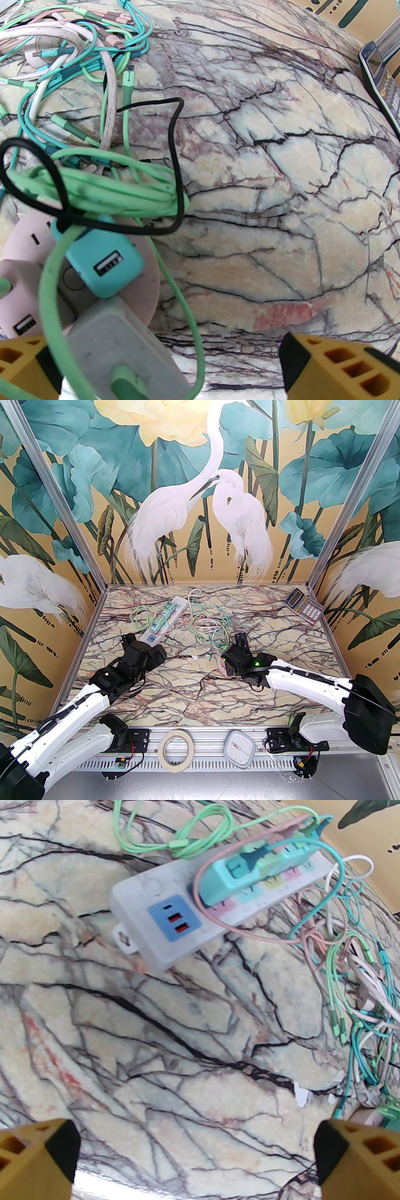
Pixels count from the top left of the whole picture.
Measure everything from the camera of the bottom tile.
Query: How far away from the fingertips is the white power-strip socket at (x=164, y=919) (meters)? Format: JSON
Result: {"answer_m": 0.156}
